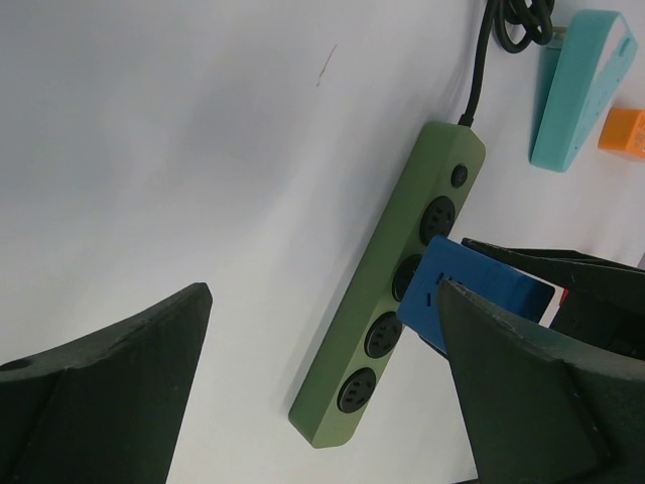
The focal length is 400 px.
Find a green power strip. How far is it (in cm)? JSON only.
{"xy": [446, 158], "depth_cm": 25.7}
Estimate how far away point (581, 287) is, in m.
0.204
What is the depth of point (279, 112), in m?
0.202
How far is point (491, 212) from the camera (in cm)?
36.4
